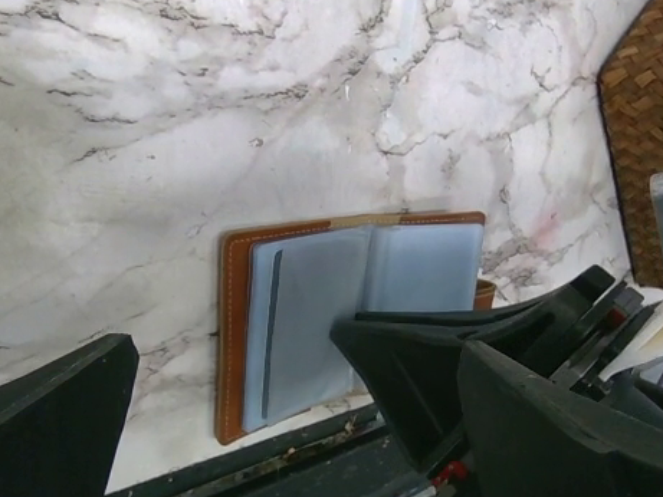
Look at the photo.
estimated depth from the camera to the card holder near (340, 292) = 27.1 cm
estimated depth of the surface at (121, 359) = 13.6 cm
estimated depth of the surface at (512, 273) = 39.2 cm
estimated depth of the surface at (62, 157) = 18.4 cm
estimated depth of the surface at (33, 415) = 9.3 cm
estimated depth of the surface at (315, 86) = 24.2 cm
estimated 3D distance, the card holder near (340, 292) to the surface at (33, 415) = 18.6 cm
